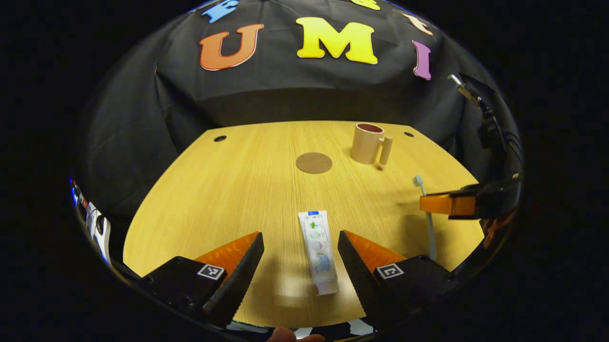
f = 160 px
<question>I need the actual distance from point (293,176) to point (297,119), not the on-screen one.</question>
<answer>I'd say 39.4 cm.</answer>
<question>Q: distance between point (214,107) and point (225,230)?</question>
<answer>It's about 58.9 cm.</answer>
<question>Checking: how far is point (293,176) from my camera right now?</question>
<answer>Somewhere near 33.1 cm.</answer>
